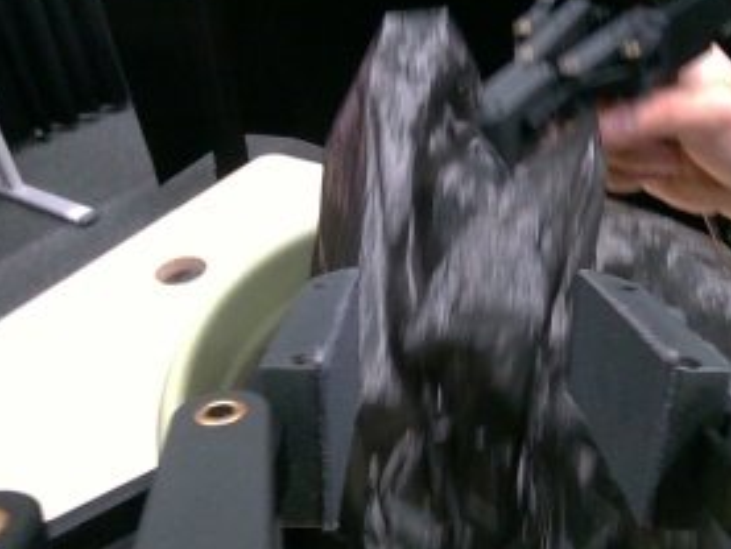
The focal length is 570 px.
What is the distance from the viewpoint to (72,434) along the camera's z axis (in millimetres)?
418

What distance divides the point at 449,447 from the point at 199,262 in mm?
470

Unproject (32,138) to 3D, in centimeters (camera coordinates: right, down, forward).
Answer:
(-128.2, -52.8, 232.1)

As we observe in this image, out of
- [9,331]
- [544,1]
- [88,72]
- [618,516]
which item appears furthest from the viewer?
[88,72]

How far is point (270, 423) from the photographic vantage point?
6.7 cm

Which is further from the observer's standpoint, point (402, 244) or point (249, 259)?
point (249, 259)

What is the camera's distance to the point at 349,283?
10.0 cm

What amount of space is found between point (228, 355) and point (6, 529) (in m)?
0.175

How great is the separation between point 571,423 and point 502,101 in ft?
0.391

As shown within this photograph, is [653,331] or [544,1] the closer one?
[653,331]

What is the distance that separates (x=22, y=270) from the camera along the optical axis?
164.5cm

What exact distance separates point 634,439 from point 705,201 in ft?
0.784

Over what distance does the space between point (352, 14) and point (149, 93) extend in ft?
1.864

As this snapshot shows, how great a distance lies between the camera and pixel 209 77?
1.608m

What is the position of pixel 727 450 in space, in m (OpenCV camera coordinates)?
(0.043, 0.021, 0.065)

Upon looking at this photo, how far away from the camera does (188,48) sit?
1.549 meters

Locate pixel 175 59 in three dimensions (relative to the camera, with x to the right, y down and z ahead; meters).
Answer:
(-0.494, -0.565, 1.542)

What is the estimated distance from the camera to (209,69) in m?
1.592

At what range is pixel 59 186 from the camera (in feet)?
6.637

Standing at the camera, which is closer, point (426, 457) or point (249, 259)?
point (426, 457)

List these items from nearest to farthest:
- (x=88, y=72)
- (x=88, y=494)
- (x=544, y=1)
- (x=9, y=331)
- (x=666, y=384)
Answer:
(x=666, y=384) < (x=544, y=1) < (x=88, y=494) < (x=9, y=331) < (x=88, y=72)

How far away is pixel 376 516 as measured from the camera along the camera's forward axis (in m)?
0.146

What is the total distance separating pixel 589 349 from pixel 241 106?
177.2 centimetres
